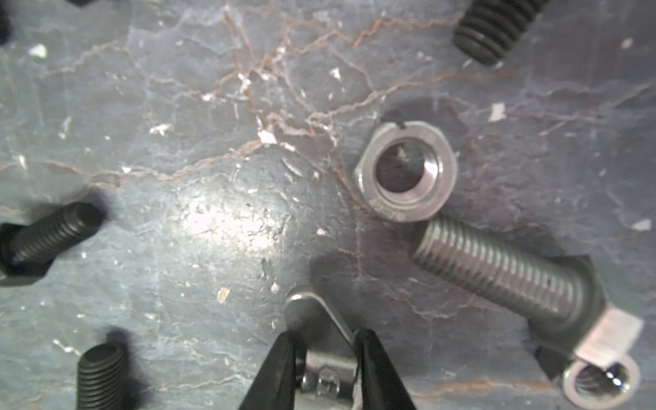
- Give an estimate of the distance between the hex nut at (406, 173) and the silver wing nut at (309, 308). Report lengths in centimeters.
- 4.8 cm
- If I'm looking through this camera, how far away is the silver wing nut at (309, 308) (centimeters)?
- 8.6 cm
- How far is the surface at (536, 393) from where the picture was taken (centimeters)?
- 9.8 cm
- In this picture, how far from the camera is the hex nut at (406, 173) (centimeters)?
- 8.0 cm
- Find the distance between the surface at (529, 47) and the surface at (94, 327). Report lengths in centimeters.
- 16.8 cm
